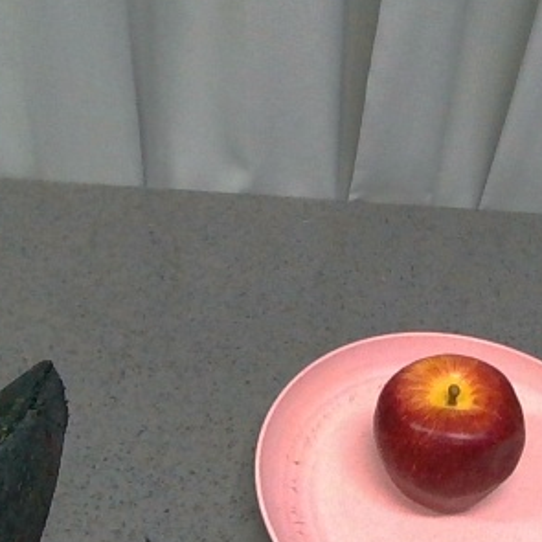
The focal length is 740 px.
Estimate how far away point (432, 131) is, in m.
0.670
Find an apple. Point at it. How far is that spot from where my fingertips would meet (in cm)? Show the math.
Where the fingertips would meet: at (369, 384), depth: about 10.2 cm
Apple: at (449, 416), depth: about 37.5 cm
Ahead = object depth - fingertip depth = 37.5 - 10.2 = 27.3 cm
Right of the fingertips: about 6.9 cm
Down from the fingertips: about 6.6 cm
Straight-line distance = sqrt(ahead^2 + right^2 + down^2) = sqrt(27.3^2 + 6.9^2 + 6.6^2) = 28.9 cm
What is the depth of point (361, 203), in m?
0.705
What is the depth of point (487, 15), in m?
0.615
